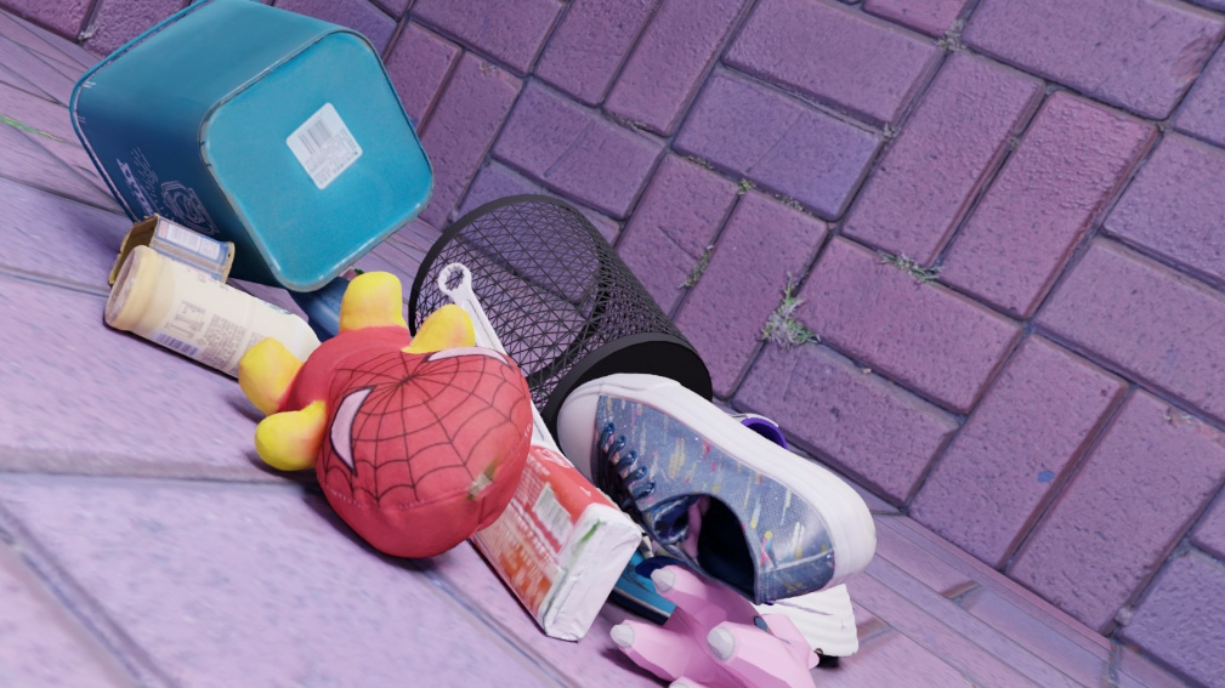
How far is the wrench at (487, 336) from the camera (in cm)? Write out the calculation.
Opposite edges: (447, 264), (537, 445)
Actual span across the view ≈ 16.6 cm
Span in pixels = sqrt((537 - 447)^2 + (445 - 264)^2) = 202 px
Focal length ≈ 1110 px
Distance = focal length * actual span / span in pixels = 1110 * 16.6 / 202 = 91.2 cm
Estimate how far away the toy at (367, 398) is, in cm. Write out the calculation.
Opposite edges: (261, 340), (462, 542)
Actual span across the view ≈ 16.4 cm
Span in pixels = sqrt((462 - 261)^2 + (542 - 340)^2) = 285 px
Distance = focal length * actual span / span in pixels = 1110 * 16.4 / 285 = 63.9 cm
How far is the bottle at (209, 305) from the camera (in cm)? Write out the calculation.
Opposite edges: (119, 275), (306, 359)
Actual span across the view ≈ 13.9 cm
Span in pixels = sqrt((306 - 119)^2 + (359 - 275)^2) = 205 px
Distance = focal length * actual span / span in pixels = 1110 * 13.9 / 205 = 75.3 cm
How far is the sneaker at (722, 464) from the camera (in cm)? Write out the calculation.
Opposite edges: (565, 397), (860, 572)
Actual span across the view ≈ 20.0 cm
Span in pixels = sqrt((860 - 565)^2 + (572 - 397)^2) = 343 px
Distance = focal length * actual span / span in pixels = 1110 * 20.0 / 343 = 64.7 cm
